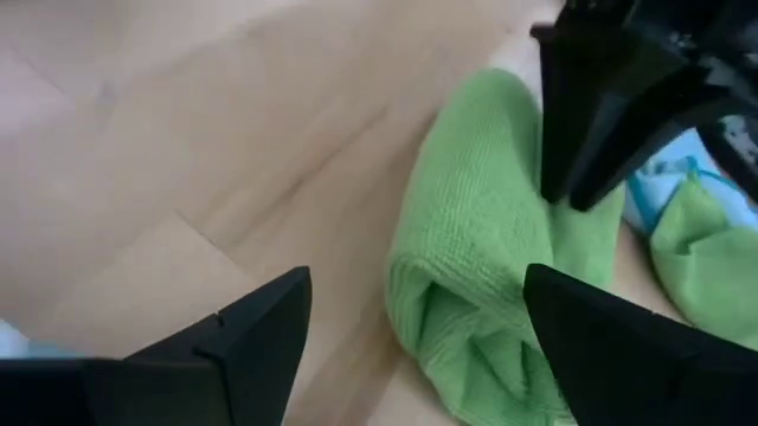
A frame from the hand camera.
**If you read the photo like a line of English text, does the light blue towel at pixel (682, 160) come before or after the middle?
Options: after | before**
after

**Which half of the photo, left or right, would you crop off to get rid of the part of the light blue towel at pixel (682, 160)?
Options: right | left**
right

